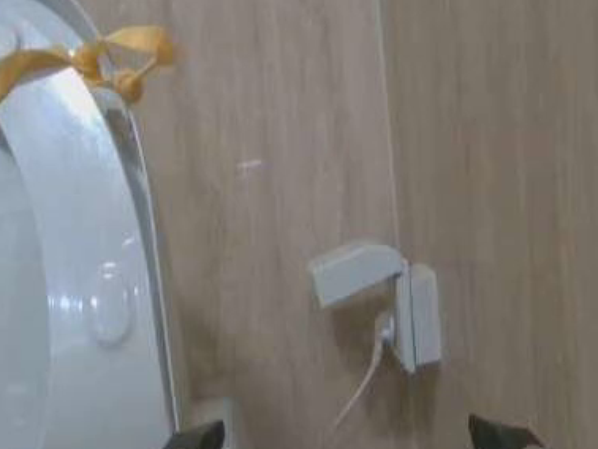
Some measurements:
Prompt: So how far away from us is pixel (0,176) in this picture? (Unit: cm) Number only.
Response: 47.3

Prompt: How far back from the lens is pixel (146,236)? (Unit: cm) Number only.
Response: 41.0

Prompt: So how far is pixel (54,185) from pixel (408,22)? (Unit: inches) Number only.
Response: 17.5

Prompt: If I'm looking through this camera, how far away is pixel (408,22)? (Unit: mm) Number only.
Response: 662

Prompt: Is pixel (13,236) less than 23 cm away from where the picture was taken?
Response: Nope

